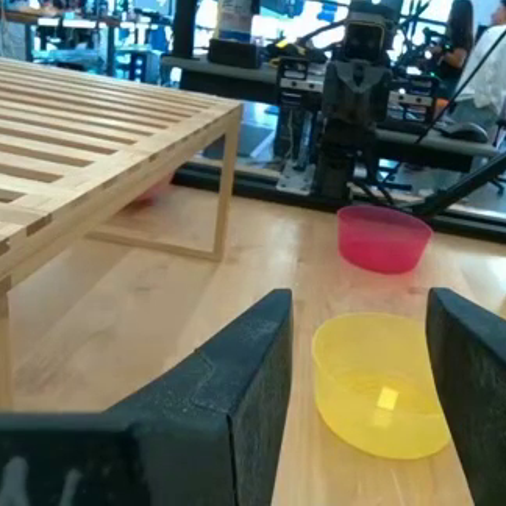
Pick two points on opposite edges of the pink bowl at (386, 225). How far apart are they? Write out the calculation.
Real size: about 10.2 cm
Opposite edges: (339, 231), (423, 248)
Apparent size = sqrt((423 - 339)^2 + (248 - 231)^2) = 86 px
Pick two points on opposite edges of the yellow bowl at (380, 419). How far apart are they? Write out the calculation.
Real size: about 10.8 cm
Opposite edges: (357, 313), (392, 458)
Apparent size = sqrt((392 - 357)^2 + (458 - 313)^2) = 149 px
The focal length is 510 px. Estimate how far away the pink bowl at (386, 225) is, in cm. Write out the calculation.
Distance = focal length * real size / apparent size = 510 * 10.2 / 86 = 60.5 cm
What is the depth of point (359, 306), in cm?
50.2
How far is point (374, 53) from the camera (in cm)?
58.5
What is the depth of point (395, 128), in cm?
115.1
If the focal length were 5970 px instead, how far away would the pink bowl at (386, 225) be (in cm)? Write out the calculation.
Distance = focal length * real size / apparent size = 5970 * 10.2 / 86 = 708.1 cm
